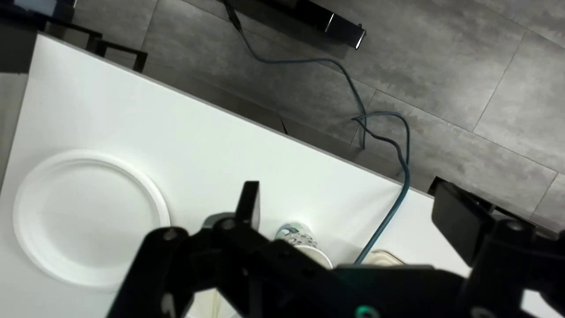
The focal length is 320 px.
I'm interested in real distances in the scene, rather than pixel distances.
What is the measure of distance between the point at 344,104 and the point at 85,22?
1.055m

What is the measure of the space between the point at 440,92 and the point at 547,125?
1.577ft

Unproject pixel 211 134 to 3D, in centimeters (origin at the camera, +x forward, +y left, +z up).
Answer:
(48.0, 10.9, 3.8)

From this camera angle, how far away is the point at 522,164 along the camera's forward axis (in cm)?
138.3

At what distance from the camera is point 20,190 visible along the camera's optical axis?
1.552ft

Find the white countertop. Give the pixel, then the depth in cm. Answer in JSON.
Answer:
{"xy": [198, 146], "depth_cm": 48.3}

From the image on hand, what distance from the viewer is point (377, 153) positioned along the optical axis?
4.483 feet

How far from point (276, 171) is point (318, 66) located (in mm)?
896

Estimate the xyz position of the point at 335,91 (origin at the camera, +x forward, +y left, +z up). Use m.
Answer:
(1.311, -0.205, 0.280)

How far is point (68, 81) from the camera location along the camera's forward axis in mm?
455

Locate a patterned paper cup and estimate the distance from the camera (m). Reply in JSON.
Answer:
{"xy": [296, 233], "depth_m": 0.457}

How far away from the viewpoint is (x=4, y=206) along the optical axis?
490 millimetres

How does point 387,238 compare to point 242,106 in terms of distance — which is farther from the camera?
point 242,106

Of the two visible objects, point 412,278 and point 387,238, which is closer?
point 412,278

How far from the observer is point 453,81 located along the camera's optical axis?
4.301ft

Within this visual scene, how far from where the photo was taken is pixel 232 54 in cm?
127.3

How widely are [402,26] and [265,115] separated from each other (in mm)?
655

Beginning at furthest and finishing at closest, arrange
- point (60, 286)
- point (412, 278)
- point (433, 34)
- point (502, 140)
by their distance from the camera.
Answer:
point (502, 140)
point (433, 34)
point (60, 286)
point (412, 278)

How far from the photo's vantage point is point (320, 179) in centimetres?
50.3

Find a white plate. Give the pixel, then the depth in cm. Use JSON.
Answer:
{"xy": [91, 216], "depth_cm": 49.7}
